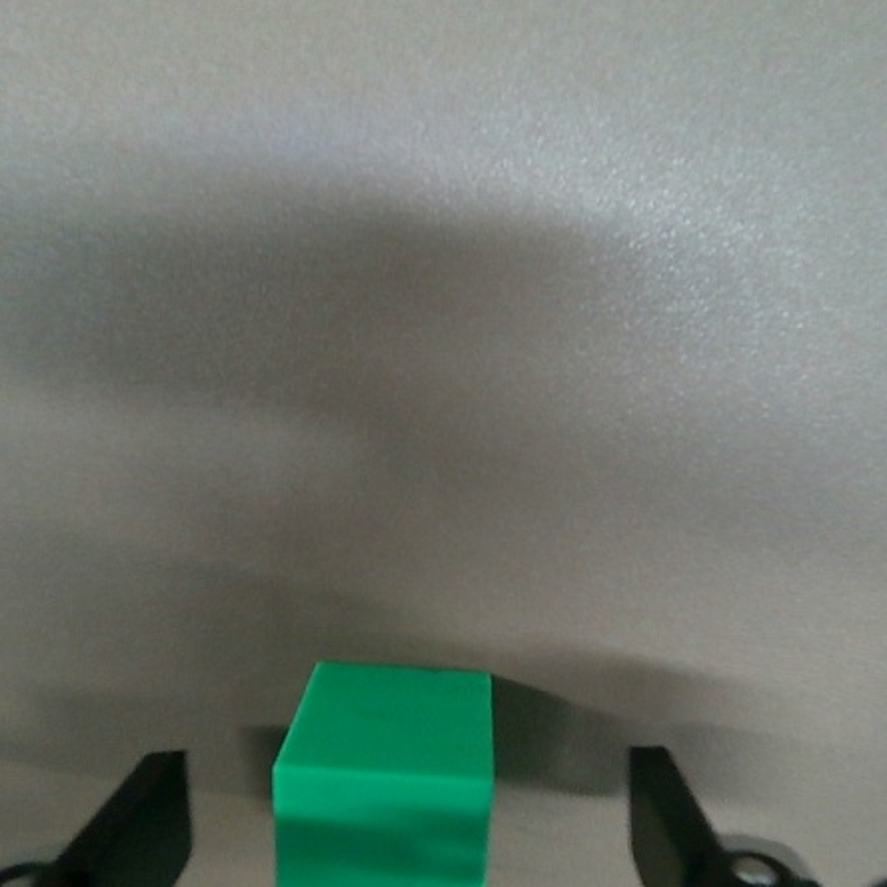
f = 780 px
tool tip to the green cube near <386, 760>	4.1 cm.
